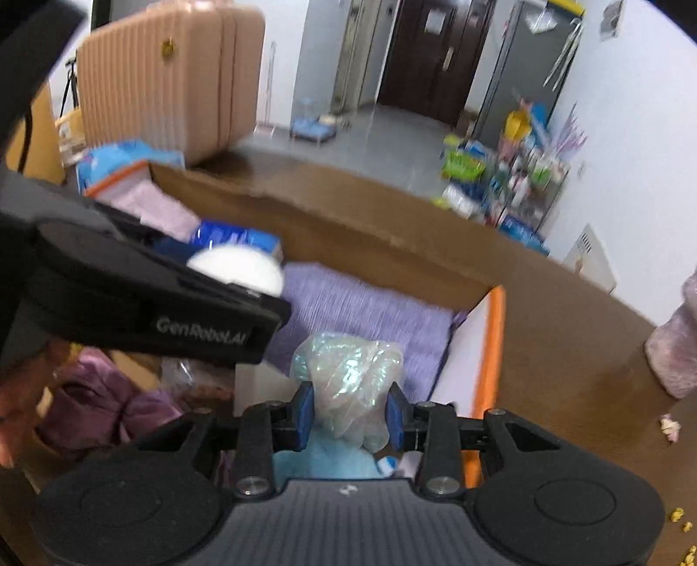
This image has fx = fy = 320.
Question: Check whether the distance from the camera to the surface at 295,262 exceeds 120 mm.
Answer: Yes

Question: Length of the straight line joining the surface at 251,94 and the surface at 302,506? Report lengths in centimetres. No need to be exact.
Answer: 46 cm

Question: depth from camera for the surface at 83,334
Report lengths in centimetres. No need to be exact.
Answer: 6 cm

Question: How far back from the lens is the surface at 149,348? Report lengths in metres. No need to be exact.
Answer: 0.08 m

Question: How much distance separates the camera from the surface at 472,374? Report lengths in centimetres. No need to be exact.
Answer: 16 cm

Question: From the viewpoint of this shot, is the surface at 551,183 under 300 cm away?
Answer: Yes

